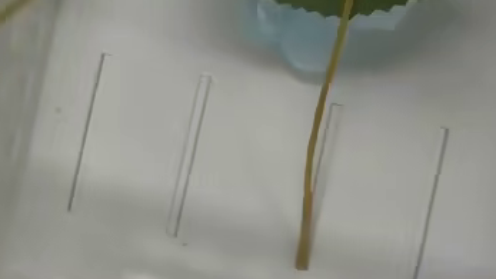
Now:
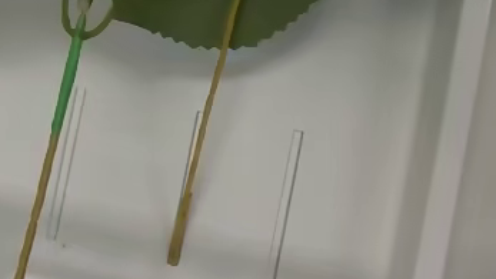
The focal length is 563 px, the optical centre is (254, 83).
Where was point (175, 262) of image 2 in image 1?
[303, 267]
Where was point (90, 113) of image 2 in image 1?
[215, 103]
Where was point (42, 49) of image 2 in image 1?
[163, 33]
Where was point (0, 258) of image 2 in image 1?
[116, 255]
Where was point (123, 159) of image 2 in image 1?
[249, 153]
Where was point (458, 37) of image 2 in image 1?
out of view
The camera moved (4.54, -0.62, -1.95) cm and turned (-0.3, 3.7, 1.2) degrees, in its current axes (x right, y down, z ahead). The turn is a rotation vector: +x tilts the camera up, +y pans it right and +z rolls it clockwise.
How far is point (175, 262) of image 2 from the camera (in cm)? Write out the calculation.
Match in image 1: (303, 267)
Lens distortion: small
With the camera's turn undone = (303, 267) rotated by (0.3, -3.7, -1.2) degrees = (270, 262)
Shift in x = 270 − 175 = 95 px
Pixels from centre = 270 − 254 = 16 px
Depth = (focal length × move right − pixels from centre × move ahead) / shift = (563 × 4.54 − 16 × (-1.95)) / 95 = (2556.02 − (-31.2)) / 95 = 2587.22 / 95 = 27.2 cm
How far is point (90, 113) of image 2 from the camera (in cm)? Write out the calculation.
Match in image 1: (215, 103)
Lens distortion: small
With the camera's turn undone = (215, 103) rotated by (0.3, -3.7, -1.2) degrees = (179, 101)
Shift in x = 179 − 90 = 89 px
Pixels from centre = 179 − 254 = -75 px
Depth = (focal length × move right − pixels from centre × move ahead) / shift = (563 × 4.54 − (-75) × (-1.95)) / 89 = (2556.02 − 146.25) / 89 = 2409.77 / 89 = 27.1 cm
